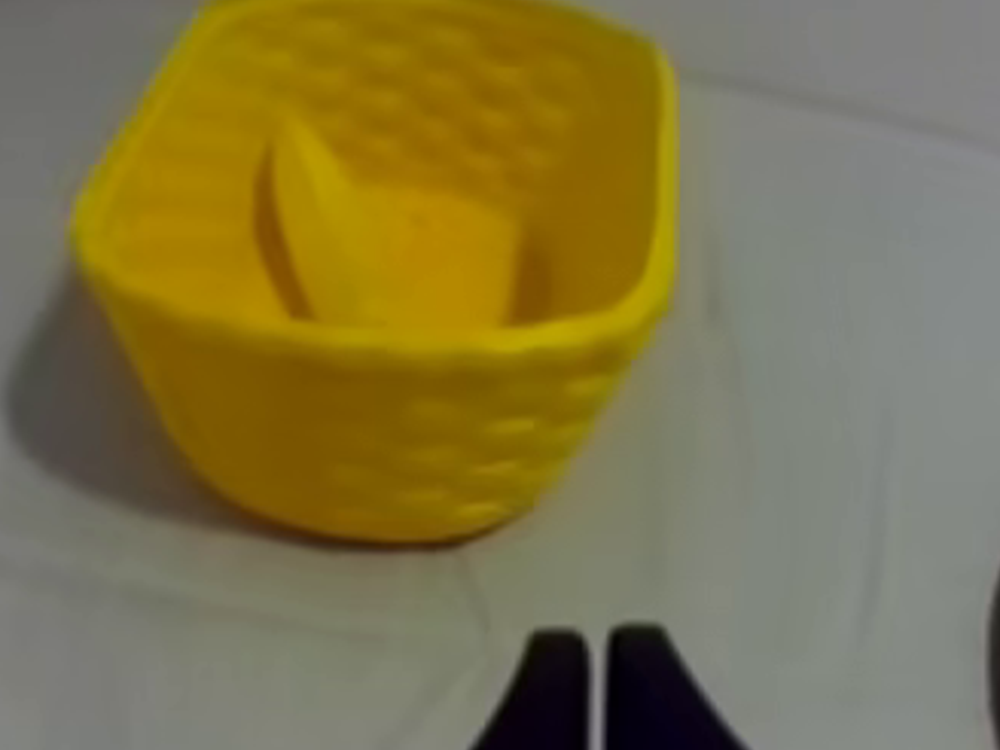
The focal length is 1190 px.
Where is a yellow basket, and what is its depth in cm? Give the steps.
Pixel: (385, 452)
Endpoints: (77, 257), (675, 257)
Apparent size = 675 - 77 = 598 px
Actual size: about 18.4 cm
Distance = focal length * actual size / apparent size = 1190 * 18.4 / 598 = 36.6 cm
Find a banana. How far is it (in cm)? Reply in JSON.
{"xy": [318, 236], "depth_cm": 50.4}
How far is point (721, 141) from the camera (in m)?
0.64
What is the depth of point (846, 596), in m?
0.44
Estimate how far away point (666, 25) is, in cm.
65.4
